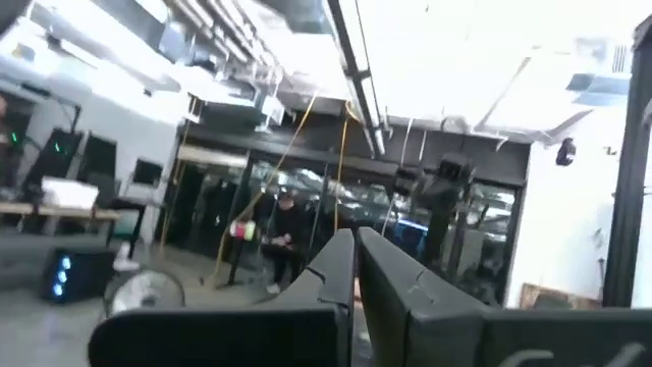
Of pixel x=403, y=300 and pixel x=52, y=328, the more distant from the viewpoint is pixel x=52, y=328.
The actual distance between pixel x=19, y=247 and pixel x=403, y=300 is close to 3.91 metres.
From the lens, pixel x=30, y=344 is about 2.27 metres away.
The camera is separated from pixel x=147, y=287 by 2.76 metres.
